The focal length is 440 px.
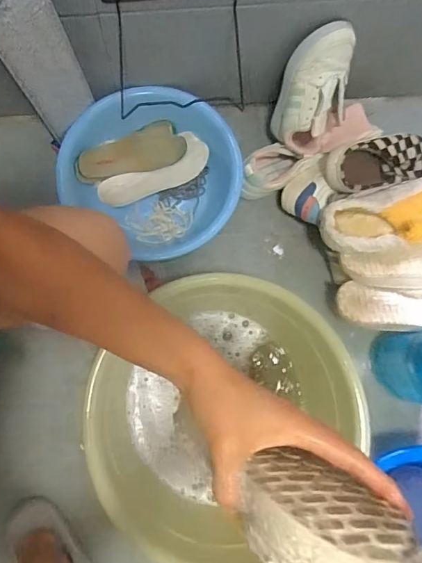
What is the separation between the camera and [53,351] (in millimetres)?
792

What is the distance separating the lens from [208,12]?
2.004 ft

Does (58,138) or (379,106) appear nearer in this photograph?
(58,138)

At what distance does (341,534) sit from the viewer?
28.0 cm

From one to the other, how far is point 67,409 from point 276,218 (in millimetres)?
524

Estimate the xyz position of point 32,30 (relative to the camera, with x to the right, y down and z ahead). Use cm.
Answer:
(-24.0, -33.8, 52.5)

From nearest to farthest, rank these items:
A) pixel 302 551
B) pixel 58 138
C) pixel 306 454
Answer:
1. pixel 302 551
2. pixel 306 454
3. pixel 58 138

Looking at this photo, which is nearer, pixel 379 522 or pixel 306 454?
pixel 379 522

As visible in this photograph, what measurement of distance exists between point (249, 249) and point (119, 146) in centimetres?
32.8

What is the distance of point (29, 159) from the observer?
33.56 inches

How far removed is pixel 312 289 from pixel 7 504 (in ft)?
2.143

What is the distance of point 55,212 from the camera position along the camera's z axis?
411mm

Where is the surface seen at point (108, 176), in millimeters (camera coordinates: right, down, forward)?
(-201, -206, 817)

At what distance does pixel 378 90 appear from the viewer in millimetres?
884

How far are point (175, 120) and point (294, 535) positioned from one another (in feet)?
2.425

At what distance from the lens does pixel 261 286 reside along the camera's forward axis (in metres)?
0.699

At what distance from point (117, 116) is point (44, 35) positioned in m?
0.277

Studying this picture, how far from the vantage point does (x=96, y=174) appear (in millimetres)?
811

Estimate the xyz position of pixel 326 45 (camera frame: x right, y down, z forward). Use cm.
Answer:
(18.3, -37.4, 67.1)

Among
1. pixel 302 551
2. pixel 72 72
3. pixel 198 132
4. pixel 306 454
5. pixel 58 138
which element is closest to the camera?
pixel 302 551

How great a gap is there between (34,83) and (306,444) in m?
0.594

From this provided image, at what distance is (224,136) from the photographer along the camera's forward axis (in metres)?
0.825

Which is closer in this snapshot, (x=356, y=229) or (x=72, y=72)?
(x=72, y=72)
